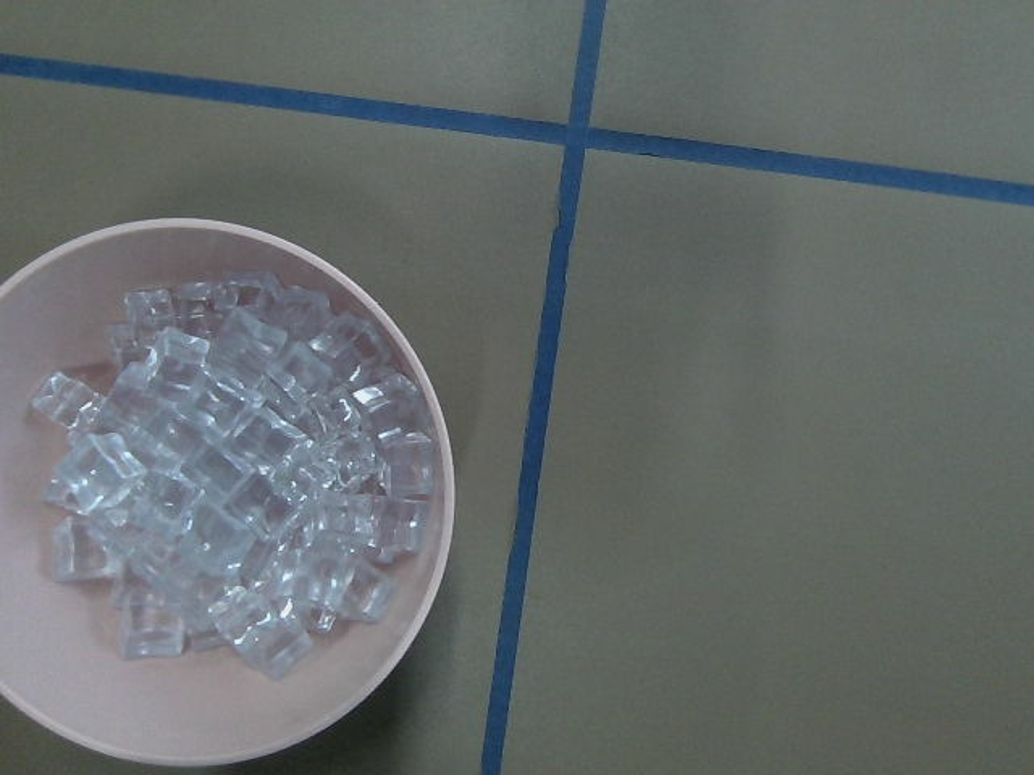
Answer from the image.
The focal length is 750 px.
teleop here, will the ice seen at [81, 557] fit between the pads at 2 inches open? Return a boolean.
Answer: true
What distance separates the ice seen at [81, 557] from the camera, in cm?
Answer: 32.4 centimetres
